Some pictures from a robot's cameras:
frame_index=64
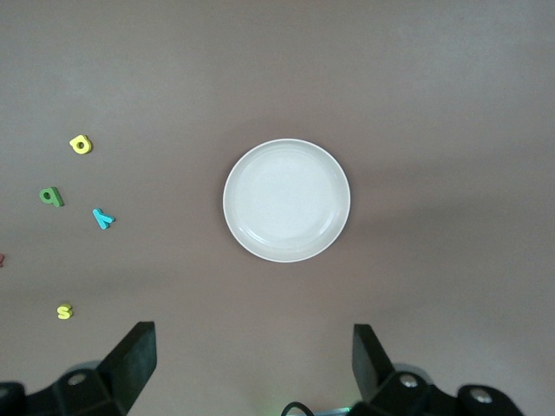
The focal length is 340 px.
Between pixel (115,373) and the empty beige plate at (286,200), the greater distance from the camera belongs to the empty beige plate at (286,200).
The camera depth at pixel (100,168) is 20.5 inches.
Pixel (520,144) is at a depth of 21.2 inches.
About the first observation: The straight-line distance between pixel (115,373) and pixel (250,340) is 21.0 inches.
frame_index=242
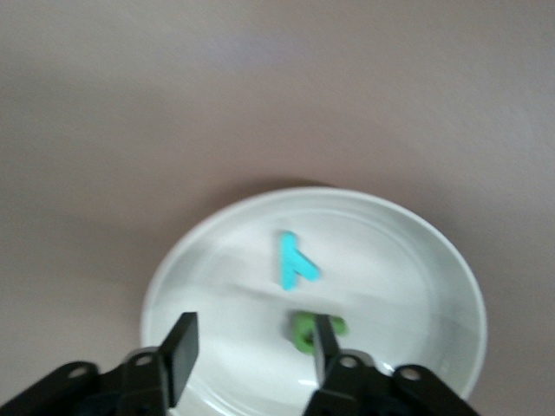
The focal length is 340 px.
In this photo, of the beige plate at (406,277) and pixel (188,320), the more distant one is the beige plate at (406,277).
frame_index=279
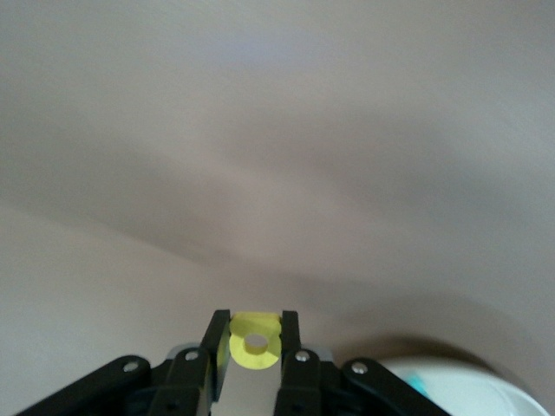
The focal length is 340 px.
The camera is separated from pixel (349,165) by 7.7 inches.
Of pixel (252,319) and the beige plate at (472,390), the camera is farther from the beige plate at (472,390).
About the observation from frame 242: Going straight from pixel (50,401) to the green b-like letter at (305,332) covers 5.7 inches.
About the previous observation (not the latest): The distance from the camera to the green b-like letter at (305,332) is 8.3 inches.
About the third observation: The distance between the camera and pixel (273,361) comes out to 6.0 inches.
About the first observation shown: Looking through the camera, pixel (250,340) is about 24.1 inches away.
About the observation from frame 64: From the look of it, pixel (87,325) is 23.3 inches from the camera.
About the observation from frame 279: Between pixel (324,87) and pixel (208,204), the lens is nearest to pixel (324,87).
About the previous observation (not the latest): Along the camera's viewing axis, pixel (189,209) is 7.8 inches out.
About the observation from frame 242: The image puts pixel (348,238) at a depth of 7.7 inches.
